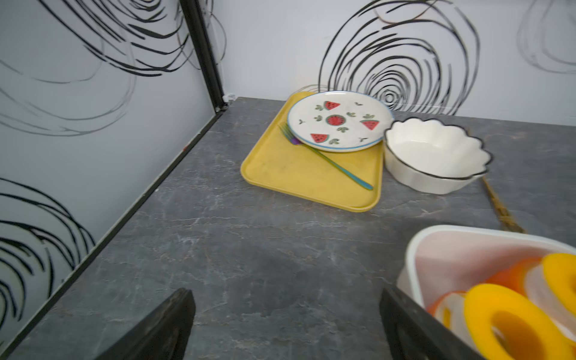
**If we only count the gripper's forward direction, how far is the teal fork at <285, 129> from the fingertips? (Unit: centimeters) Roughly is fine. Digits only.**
35

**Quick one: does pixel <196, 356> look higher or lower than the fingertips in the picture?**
lower

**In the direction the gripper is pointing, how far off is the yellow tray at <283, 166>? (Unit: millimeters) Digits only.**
261

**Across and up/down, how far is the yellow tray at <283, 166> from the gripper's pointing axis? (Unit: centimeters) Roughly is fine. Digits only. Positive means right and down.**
-1, 5

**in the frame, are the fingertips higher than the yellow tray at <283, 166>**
no

